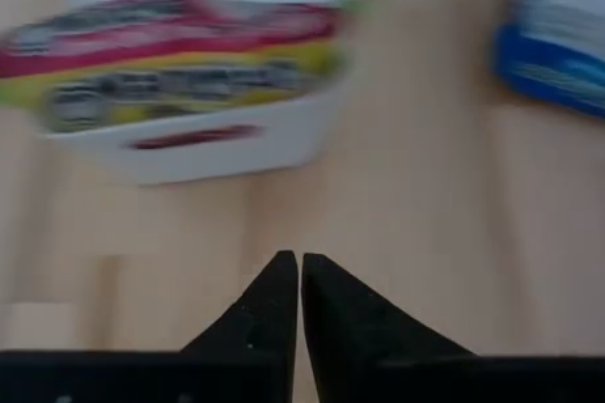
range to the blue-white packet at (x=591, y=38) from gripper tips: 20 cm
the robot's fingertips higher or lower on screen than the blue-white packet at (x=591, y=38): lower
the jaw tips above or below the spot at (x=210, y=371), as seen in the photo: above
